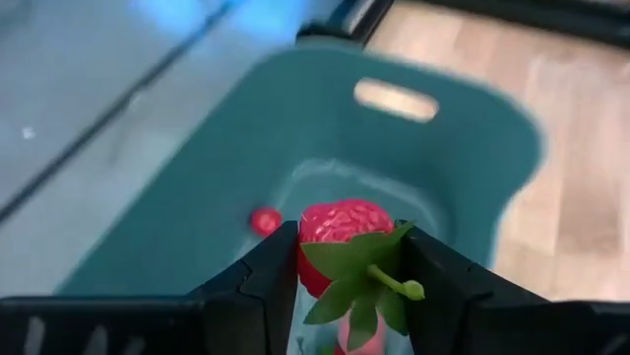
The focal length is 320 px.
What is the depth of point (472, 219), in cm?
23.0
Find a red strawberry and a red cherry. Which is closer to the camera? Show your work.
Red strawberry: pixel (346, 218), depth ≈ 9.5 cm
Red cherry: pixel (266, 221), depth ≈ 25.9 cm
Compare the depths: 9.5 < 25.9
Answer: red strawberry
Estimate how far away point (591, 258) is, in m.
0.257
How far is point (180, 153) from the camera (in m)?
0.179
